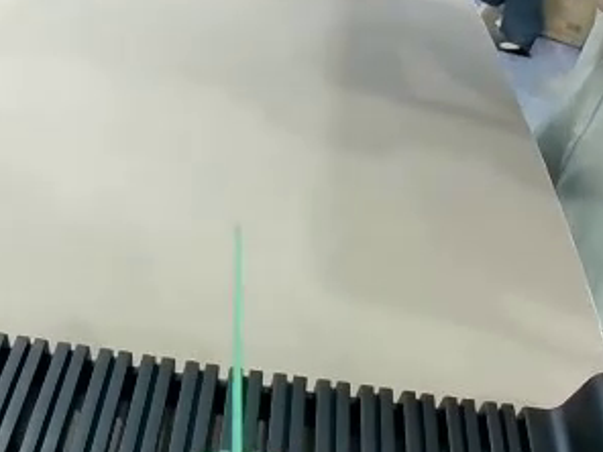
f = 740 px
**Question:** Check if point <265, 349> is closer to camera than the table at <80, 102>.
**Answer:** yes

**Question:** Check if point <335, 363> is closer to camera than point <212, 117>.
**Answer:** yes

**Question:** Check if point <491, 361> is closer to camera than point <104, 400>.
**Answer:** no

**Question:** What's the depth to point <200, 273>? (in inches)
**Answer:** about 12.6 inches

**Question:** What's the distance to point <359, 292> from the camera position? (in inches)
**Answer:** about 12.8 inches

